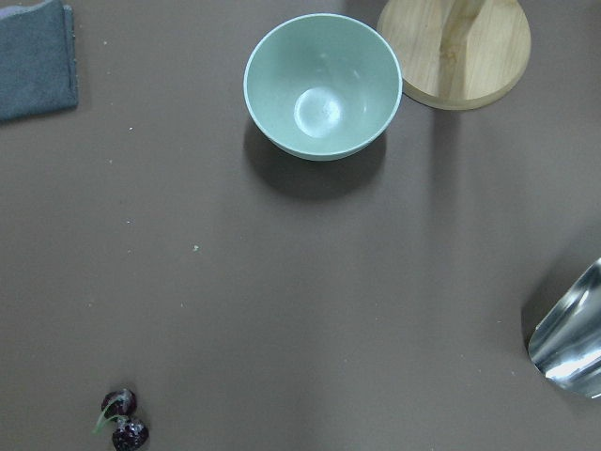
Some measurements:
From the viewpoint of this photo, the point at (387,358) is 15 inches away.
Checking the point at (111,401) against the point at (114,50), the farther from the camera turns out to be the point at (114,50).
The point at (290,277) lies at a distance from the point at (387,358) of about 4 inches.
